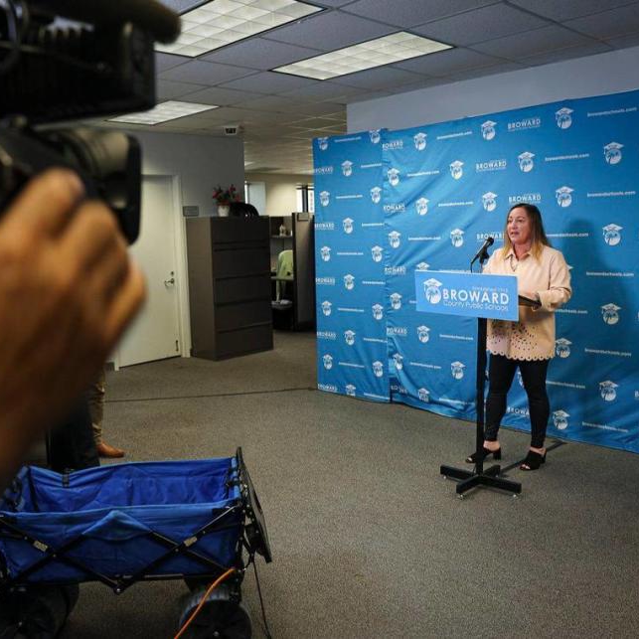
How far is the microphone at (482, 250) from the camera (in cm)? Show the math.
Edges: (492, 236), (472, 265)
Physical span across the line of sight ≈ 20.9 cm
Apparent span = √((492 − 472)² + (265 − 236)²) = 35 px
Focal length ≈ 630 px
Depth = focal length × physical span ÷ apparent span = 630 × 20.9 ÷ 35 = 376.2 cm
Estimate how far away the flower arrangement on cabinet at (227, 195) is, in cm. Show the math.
Edges: (211, 195), (242, 195)
Physical span across the line of sight ≈ 39.0 cm
Apparent span = 242 − 211 = 31 px
Depth = focal length × physical span ÷ apparent span = 630 × 39.0 ÷ 31 = 792.6 cm
